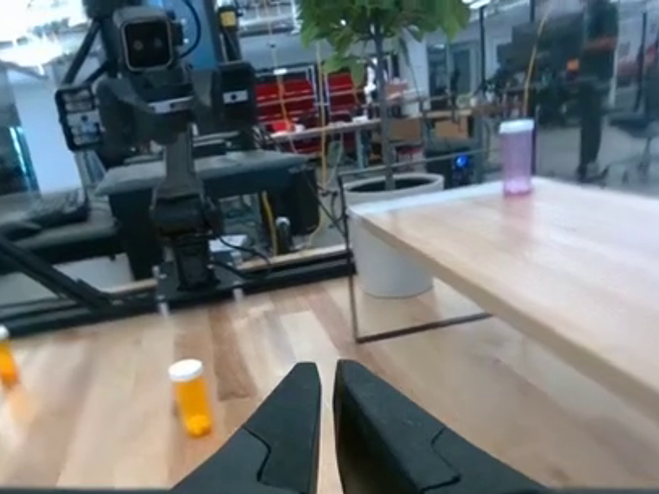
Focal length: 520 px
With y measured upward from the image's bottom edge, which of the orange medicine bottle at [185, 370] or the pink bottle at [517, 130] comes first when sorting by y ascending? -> The orange medicine bottle
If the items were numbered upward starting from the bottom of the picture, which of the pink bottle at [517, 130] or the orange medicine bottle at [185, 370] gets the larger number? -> The pink bottle
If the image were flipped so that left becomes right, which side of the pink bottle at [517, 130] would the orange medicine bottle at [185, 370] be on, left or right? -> Right
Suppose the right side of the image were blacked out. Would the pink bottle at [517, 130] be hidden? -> Yes
